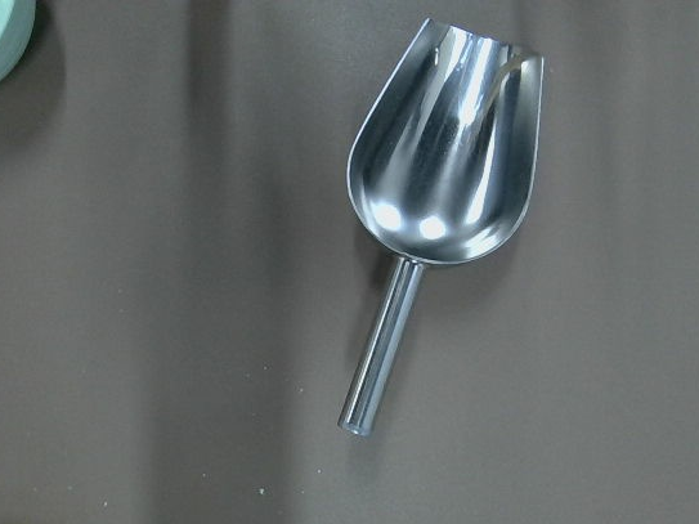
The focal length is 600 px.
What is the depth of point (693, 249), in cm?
34.5
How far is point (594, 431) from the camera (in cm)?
35.0
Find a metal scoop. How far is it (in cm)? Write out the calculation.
Pixel: (442, 160)
Opposite edges: (361, 433), (482, 36)
Apparent size = √((482 - 361)² + (433 - 36)²) = 415 px
Actual size ≈ 23.2 cm
Distance = focal length · actual size / apparent size = 600 · 23.2 / 415 = 33.5 cm
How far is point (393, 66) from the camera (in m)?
0.355
